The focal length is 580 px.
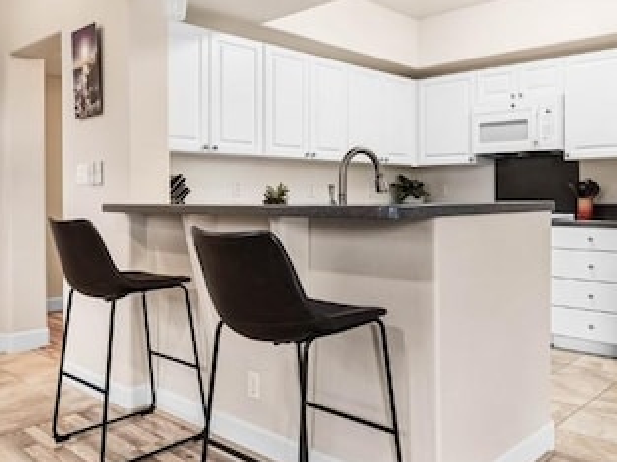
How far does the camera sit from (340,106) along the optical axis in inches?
179

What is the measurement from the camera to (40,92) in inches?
174

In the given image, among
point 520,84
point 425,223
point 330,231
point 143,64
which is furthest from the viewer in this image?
point 520,84

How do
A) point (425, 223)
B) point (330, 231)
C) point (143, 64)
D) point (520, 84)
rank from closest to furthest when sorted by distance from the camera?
point (425, 223)
point (330, 231)
point (143, 64)
point (520, 84)

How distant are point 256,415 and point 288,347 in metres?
0.40

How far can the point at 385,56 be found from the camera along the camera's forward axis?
468cm

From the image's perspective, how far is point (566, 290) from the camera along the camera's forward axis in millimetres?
3935

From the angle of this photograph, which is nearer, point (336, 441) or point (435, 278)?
point (435, 278)

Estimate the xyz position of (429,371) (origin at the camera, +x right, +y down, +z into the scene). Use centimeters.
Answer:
(40, 45, 185)

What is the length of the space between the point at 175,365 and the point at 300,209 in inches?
55.4

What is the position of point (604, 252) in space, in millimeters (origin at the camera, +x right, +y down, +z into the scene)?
(2006, 147, 3709)

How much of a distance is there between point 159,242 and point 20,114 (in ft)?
6.81

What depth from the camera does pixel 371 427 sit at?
194 cm

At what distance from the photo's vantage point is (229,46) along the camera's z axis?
12.5 ft

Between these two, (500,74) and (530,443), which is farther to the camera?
(500,74)

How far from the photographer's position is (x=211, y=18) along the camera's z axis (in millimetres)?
3826

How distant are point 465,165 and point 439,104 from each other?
0.62 metres

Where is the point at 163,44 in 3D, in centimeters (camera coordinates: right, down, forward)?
(-76, -101, 317)

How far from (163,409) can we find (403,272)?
5.68 ft

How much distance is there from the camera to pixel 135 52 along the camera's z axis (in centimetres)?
302

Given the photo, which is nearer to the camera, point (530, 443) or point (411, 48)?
point (530, 443)

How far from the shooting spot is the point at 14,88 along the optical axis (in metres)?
4.28

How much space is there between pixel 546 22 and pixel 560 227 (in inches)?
61.2
